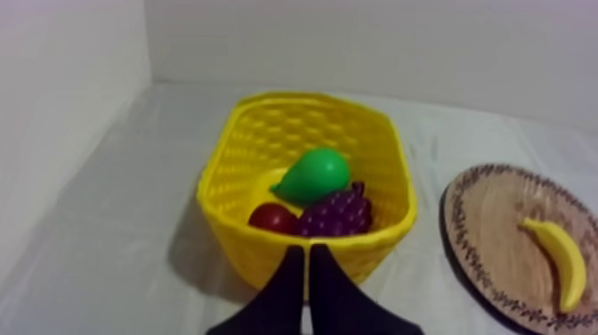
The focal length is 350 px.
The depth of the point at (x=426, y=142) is 55 cm.
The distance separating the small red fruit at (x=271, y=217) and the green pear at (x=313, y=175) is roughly 8 cm.
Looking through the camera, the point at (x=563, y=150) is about 55 cm away.
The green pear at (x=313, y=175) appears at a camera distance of 39 cm.
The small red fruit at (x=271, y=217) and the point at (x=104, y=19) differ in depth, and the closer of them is the small red fruit at (x=271, y=217).
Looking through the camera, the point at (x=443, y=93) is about 66 cm away.
